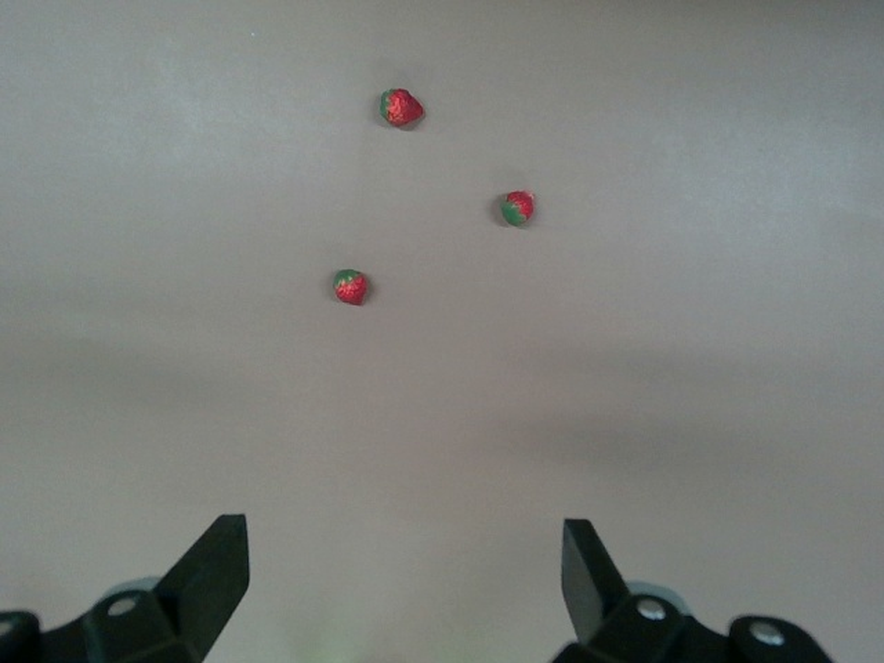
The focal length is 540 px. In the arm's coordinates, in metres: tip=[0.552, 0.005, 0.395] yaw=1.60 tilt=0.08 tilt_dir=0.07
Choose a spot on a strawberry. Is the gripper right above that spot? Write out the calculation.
Strawberry: pixel (401, 109)
Where the gripper would land: (429, 315)
Error right in the picture: about -0.021 m
Error up in the picture: about 0.197 m
Picture right, in the arm's axes = (cos(yaw), sin(yaw)) = (cos(1.60), sin(1.60)) = (-0.029, 1.000)
Picture up, in the arm's axes = (-sin(yaw), cos(yaw)) = (-1.000, -0.029)
Move = error right * picture right + error up * picture up = -0.021 * (-0.029, 1.000) + 0.197 * (-1.000, -0.029) = (-0.196, -0.027) m
Target = tip + move = (0.552, 0.005) + (-0.196, -0.027) = (0.356, -0.022) m
Length of the move = sqrt((-0.196)^2 + (-0.027)^2) = 0.198 m
Lined up (within 0.02 m)? 0.198 >= 0.02, so no
